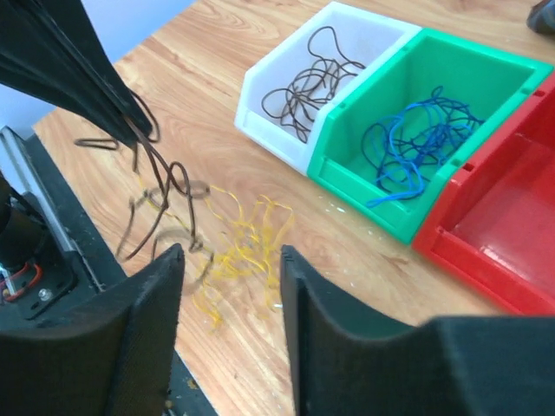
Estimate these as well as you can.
Q: In this image, is point [273, 393] over 0.2 meters away from the camera?
[1] No
[2] Yes
A: 2
Q: Tell me the distance from the viewpoint to point [123, 268].
[1] 0.412 meters
[2] 0.817 meters
A: 1
Q: Tell me the distance from the camera to point [125, 172].
[1] 0.277 meters
[2] 0.155 meters
[3] 0.494 meters
[4] 0.087 meters
A: 3
Q: Where along the depth axis is point [422, 321], counting from the camera?
[1] 0.471 meters
[2] 0.316 meters
[3] 0.142 meters
[4] 0.212 meters
A: 2
Q: Please tell me the depth of point [55, 397] as seen from the camera.
[1] 0.035 meters
[2] 0.054 meters
A: 2
Q: Looking at this photo, what's the depth of point [416, 57]?
[1] 0.380 meters
[2] 0.791 meters
A: 1
